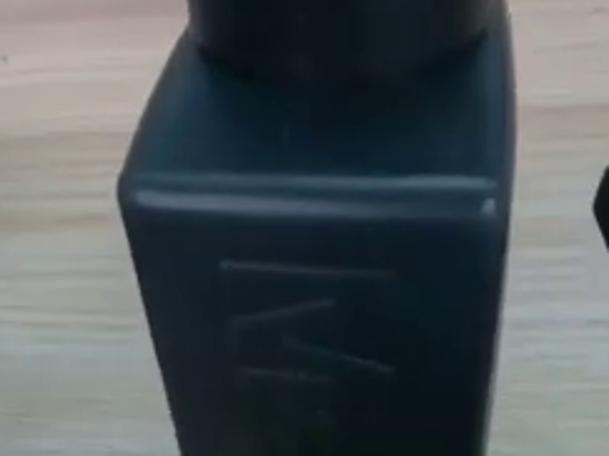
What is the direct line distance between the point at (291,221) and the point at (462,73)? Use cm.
2.1
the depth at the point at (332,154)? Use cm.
6.7
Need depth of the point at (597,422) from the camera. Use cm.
17.3
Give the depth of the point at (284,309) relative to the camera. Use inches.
2.8
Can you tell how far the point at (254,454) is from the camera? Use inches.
3.4
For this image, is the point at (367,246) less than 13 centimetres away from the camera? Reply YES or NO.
YES
